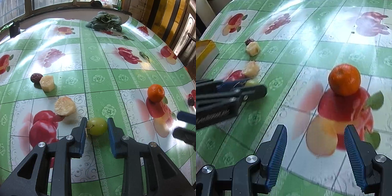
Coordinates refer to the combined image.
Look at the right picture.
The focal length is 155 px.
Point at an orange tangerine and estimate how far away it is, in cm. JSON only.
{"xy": [344, 80], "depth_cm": 15.6}
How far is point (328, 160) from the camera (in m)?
0.137
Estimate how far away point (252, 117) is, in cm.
19.5
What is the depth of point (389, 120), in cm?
14.2
